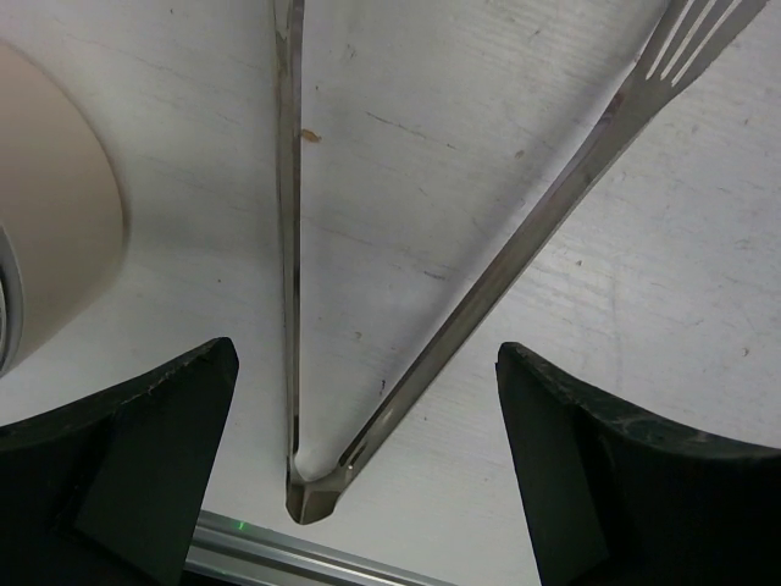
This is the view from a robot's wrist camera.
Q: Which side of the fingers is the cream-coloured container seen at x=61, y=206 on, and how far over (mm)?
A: 91 mm left
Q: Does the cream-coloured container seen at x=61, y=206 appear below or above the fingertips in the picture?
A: above
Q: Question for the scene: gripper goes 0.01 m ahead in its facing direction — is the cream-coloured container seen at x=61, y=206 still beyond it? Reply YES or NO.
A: YES
